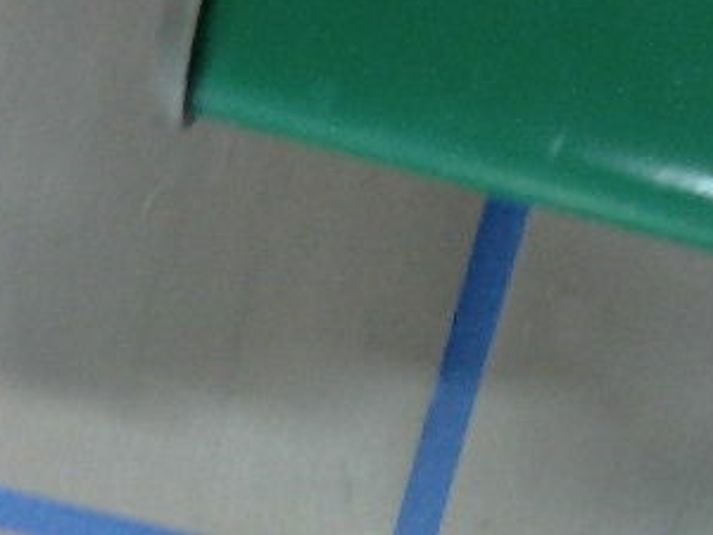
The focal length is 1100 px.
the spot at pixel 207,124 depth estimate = 241 millimeters
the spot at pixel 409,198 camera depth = 241 millimeters
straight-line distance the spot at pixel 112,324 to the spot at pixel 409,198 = 71 millimeters
